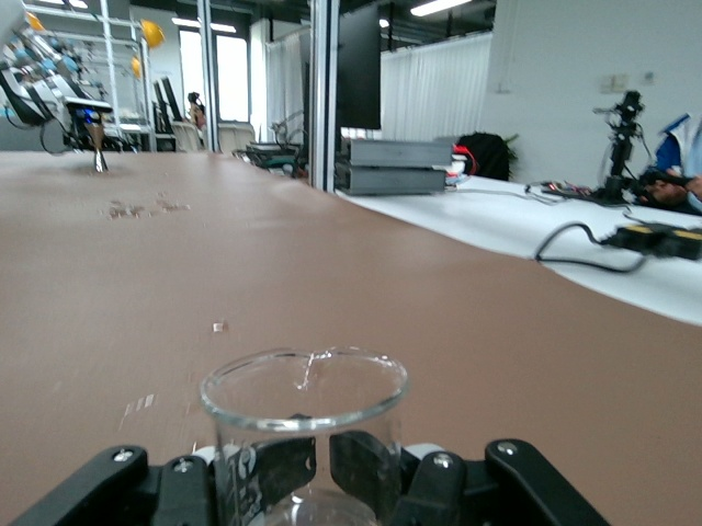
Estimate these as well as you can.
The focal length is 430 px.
**Question:** Are the camera and the spot at (x=551, y=227) separated by more than 130 cm? (Y/N)
**Answer:** N

**Question:** Depth reading at the spot at (x=565, y=206), in cm? Number only.
**Answer:** 92.9

**Question:** Distance of the spot at (x=320, y=223) from the lens, in cm? Number only.
**Answer:** 63.2

**Question:** Taking the spot at (x=598, y=214) as the closer one, how much farther is the spot at (x=36, y=162), in cm? Number only.
**Answer:** 39.4

**Question:** i need the depth for the spot at (x=388, y=194)
Report lengths in cm. Number only.
**Answer:** 97.7

**Question:** Is it more than 100 cm from the camera to the spot at (x=228, y=206)? (Y/N)
**Answer:** N

